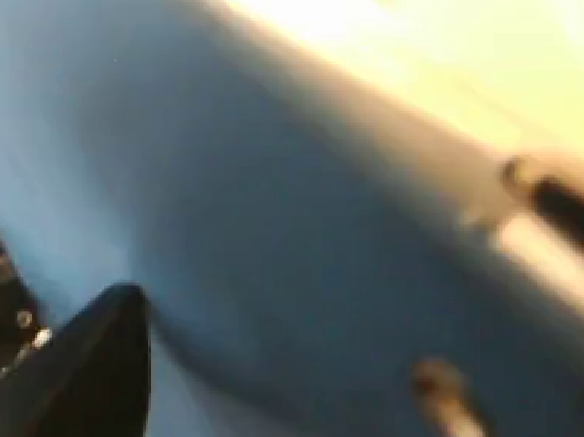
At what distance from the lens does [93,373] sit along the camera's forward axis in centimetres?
9.4

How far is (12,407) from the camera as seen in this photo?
0.283 feet

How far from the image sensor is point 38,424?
82 millimetres

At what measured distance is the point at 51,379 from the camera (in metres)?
0.09

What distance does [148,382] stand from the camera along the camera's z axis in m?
0.11

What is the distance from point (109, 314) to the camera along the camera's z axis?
0.354 ft

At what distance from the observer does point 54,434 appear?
0.08 meters

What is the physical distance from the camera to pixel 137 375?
0.11 meters
